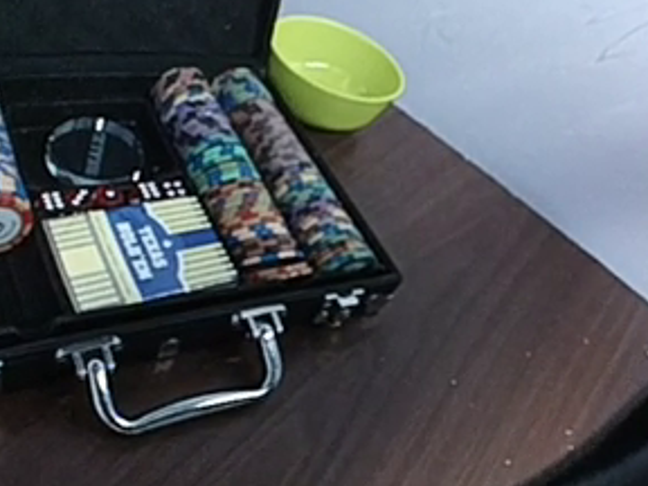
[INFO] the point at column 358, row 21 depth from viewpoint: 72.3 centimetres.
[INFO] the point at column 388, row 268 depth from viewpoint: 45.1 centimetres.
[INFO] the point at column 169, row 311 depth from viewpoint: 36.6 centimetres.
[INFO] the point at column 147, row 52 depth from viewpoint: 50.4 centimetres.
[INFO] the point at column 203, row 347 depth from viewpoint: 39.6 centimetres.
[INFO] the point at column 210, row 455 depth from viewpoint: 35.6 centimetres.
